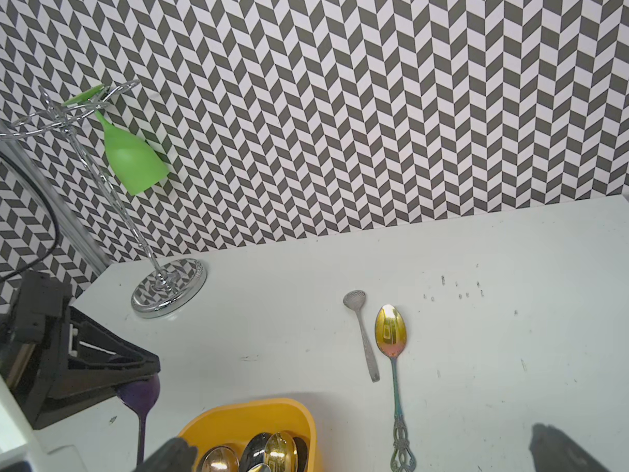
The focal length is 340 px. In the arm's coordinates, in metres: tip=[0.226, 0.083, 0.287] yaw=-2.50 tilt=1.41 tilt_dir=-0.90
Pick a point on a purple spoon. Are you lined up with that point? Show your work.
Purple spoon: pixel (139, 396)
Going straight down, the gripper lands: below the image
Offset right in the image: about -0.212 m
Offset up in the image: about 0.124 m
Image right, in the arm's axes = (cos(yaw), sin(yaw)) = (cos(-2.50), sin(-2.50)) = (-0.801, -0.598)
Image up, in the arm's axes = (-sin(yaw), cos(yaw)) = (0.598, -0.801)
Move = offset right * image right + offset up * image up = -0.212 * (-0.801, -0.598) + 0.124 * (0.598, -0.801) = (0.244, 0.027) m
New position = tip + move = (0.226, 0.083) + (0.244, 0.027) = (0.470, 0.110) m
Distance to move = sqrt(0.244^2 + 0.027^2) = 0.245 m
Lined up (within 0.02 m)? 0.245 >= 0.02, so no
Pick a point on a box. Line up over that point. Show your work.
Box: pixel (248, 409)
Going straight down, the gripper lands: below the image
Offset right in the image: about -0.158 m
Offset up in the image: about 0.161 m
Image right, in the arm's axes = (cos(yaw), sin(yaw)) = (cos(-2.50), sin(-2.50)) = (-0.801, -0.598)
Image up, in the arm's axes = (-sin(yaw), cos(yaw)) = (0.598, -0.801)
Move = offset right * image right + offset up * image up = -0.158 * (-0.801, -0.598) + 0.161 * (0.598, -0.801) = (0.223, -0.034) m
New position = tip + move = (0.226, 0.083) + (0.223, -0.034) = (0.449, 0.049) m
Distance to move = sqrt(0.223^2 + (-0.034)^2) = 0.226 m
Lined up before moving (within 0.02 m)? 0.226 >= 0.02, so no
